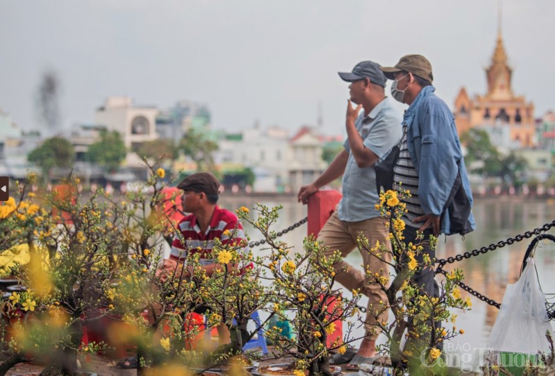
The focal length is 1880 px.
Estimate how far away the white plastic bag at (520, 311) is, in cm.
741.8
